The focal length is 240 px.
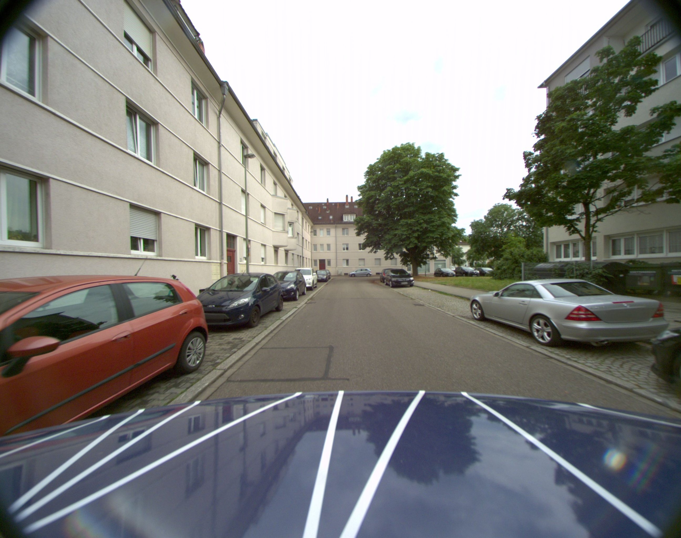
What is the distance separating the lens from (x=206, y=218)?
10.8 meters

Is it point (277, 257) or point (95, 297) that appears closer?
point (95, 297)

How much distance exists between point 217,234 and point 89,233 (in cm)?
597

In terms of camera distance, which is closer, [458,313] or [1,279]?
[1,279]

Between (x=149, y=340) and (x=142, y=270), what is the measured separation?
6056 millimetres

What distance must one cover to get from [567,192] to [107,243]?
16021 millimetres

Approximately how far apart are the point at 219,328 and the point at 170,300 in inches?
103

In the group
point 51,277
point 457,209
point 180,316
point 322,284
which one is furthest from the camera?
point 457,209

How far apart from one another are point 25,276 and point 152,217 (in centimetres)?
381

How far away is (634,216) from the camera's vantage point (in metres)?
12.7

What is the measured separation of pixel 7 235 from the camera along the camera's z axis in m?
4.84

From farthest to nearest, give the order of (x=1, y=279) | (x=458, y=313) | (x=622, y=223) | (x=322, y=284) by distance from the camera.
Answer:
(x=322, y=284), (x=622, y=223), (x=458, y=313), (x=1, y=279)

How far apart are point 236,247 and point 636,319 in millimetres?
14916

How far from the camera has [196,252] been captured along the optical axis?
1042cm

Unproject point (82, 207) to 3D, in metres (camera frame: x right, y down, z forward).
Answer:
(-6.16, -1.53, 5.68)

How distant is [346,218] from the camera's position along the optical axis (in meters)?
51.3

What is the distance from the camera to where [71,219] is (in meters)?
5.43

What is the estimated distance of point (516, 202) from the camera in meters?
11.8

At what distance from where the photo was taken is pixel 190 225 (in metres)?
9.64

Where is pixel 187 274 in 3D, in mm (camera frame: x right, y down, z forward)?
(-6102, 123, 9429)

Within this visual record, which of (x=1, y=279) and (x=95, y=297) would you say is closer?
(x=95, y=297)

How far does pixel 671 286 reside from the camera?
9.20 meters

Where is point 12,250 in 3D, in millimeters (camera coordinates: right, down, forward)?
(-6353, -405, 4616)
